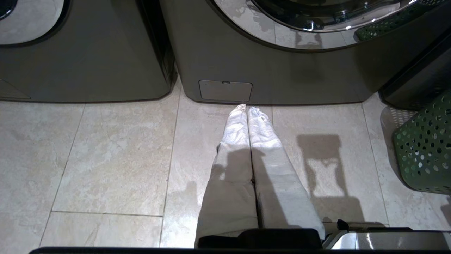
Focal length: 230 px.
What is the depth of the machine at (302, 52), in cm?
60.0
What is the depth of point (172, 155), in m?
0.757
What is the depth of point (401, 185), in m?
0.727
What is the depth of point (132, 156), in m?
0.756
